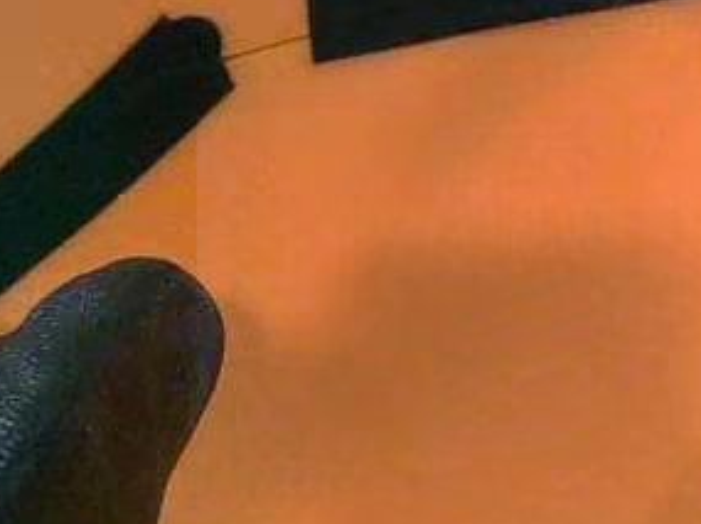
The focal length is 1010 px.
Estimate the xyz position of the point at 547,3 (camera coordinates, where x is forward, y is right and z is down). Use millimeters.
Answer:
(138, 28, -36)

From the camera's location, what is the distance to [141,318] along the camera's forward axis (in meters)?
0.085

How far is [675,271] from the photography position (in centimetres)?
12.2

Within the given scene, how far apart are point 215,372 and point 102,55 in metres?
0.077

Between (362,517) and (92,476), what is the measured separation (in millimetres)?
56

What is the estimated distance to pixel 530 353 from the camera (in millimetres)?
126

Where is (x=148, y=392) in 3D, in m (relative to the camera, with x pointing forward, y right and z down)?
(0.087, -0.017, 0.011)

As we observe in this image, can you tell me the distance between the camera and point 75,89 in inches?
6.46

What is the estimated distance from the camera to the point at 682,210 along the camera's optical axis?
12.3cm

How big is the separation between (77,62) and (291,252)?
2.05 inches

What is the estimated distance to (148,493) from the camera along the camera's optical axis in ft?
0.290

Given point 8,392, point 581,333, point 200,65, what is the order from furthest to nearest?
1. point 200,65
2. point 581,333
3. point 8,392

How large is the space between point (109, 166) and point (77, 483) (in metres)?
0.090

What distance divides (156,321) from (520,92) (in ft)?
0.225

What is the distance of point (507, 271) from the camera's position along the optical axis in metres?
0.130

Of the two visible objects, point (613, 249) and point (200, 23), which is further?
point (200, 23)

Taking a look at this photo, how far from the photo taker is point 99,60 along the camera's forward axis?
16.4cm

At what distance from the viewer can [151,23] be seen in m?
0.162

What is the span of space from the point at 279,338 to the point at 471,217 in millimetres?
31

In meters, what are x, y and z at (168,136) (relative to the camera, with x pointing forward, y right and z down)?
(0.156, -0.028, -0.019)

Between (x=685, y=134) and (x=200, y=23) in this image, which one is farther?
(x=200, y=23)

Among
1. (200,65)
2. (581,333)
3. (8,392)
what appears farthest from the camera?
(200,65)

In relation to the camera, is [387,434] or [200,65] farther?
[200,65]
